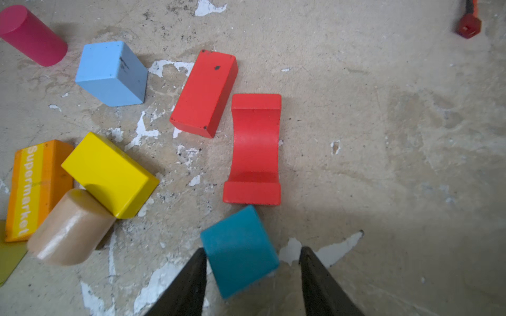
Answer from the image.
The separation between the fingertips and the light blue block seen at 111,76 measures 14.0 centimetres.
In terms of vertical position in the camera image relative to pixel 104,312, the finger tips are further up.
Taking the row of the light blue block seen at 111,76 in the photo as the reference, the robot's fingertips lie below it.
